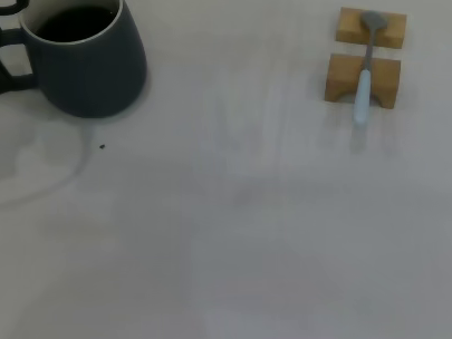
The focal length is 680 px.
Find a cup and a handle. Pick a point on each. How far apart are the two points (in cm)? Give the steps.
Cup: at (92, 77), depth: about 53.3 cm
Handle: at (365, 79), depth: about 55.4 cm
Gap across the image: about 21.7 cm
Depth gap = 55.4 - 53.3 = 2.1 cm
Total distance = sqrt(gap across the image^2 + depth gap^2) = sqrt(21.7^2 + 2.1^2) = 21.8 cm
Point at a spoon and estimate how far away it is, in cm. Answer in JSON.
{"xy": [375, 21], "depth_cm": 61.9}
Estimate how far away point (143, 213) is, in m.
0.531
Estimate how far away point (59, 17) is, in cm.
56.1
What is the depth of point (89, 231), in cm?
52.3
